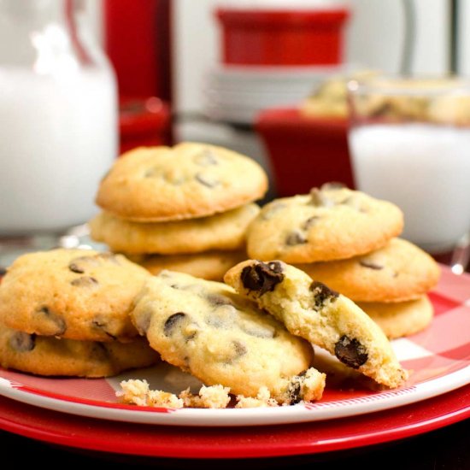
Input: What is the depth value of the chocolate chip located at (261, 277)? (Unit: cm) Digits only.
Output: 46.6
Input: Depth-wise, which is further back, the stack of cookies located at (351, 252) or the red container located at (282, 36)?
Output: red container
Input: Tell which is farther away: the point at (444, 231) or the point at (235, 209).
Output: point at (444, 231)
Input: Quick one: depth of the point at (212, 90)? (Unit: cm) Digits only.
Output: 108.8
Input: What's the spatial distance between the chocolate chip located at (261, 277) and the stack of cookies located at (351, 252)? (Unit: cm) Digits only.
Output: 6.3
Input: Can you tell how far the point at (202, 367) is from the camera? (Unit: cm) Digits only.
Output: 45.0
